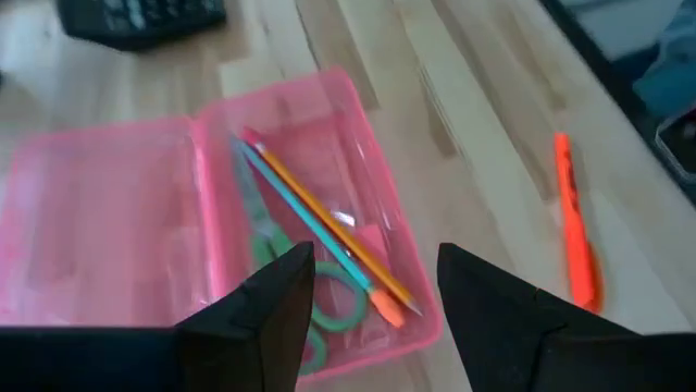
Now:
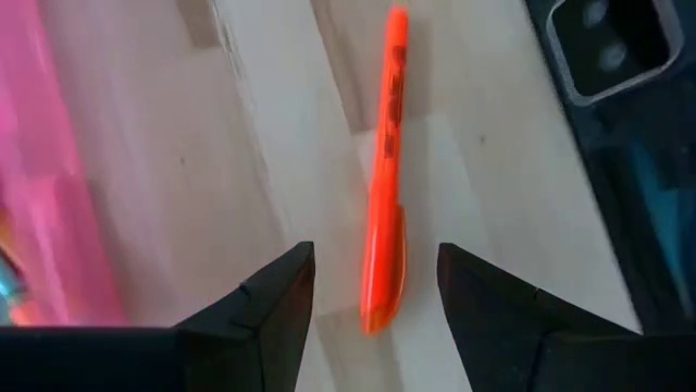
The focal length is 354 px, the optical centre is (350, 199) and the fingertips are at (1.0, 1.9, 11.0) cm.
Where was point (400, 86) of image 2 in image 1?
[572, 173]
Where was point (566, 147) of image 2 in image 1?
[688, 209]
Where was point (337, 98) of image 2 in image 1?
[530, 180]
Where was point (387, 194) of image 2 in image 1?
[579, 234]
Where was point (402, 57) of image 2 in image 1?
[569, 157]
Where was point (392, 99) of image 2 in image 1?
[568, 180]
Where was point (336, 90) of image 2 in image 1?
[529, 176]
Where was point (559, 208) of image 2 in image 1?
out of view
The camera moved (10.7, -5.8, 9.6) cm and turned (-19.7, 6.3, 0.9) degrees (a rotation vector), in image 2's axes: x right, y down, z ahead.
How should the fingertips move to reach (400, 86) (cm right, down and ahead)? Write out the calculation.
Match in image 1: (572, 173)
Lens distortion: small
Corrected for the turn = (572, 173) rotated by (19.7, -6.3, -0.9) degrees = (536, 45)
Parallax in x = 536 - 400 = 136 px
Pixels from centre = 536 - 350 = 186 px
Depth = (focal length * move right - pixels from centre * move ahead) / parallax = (354 * 10.7 - 186 * 9.6) / 136 = (3787.8 - 1785.6) / 136 = 2002.2 / 136 = 14.7 cm
Right of the camera = (x - centre x) * depth / focal length = (400 - 350) * 14.7 / 354 = 2.1 cm
Down from the camera = (y - centre y) * depth / focal length = (86 - 199) * 14.7 / 354 = -4.7 cm
From the fingertips = (right, down, depth) - fingertips = (2.1, -4.7, 14.7) - (1.0, 1.9, 11.0) = (1.1, -6.6, 3.7) cm
Between the fingers? no
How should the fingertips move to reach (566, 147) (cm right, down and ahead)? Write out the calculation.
Match in image 1: (688, 209)
Lens distortion: small
Corrected for the turn = (688, 209) rotated by (19.7, -6.3, -0.9) degrees = (634, 83)
Parallax in x = 634 - 566 = 68 px
Pixels from centre = 634 - 350 = 284 px
Depth = (focal length * move right - pixels from centre * move ahead) / parallax = (354 * 10.7 - 284 * 9.6) / 68 = (3787.8 - 2726.4) / 68 = 1061.4 / 68 = 15.6 cm
Right of the camera = (x - centre x) * depth / focal length = (566 - 350) * 15.6 / 354 = 9.5 cm
Down from the camera = (y - centre y) * depth / focal length = (147 - 199) * 15.6 / 354 = -2.3 cm
From the fingertips = (right, down, depth) - fingertips = (9.5, -2.3, 15.6) - (1.0, 1.9, 11.0) = (8.5, -4.2, 4.6) cm
Between the fingers? no
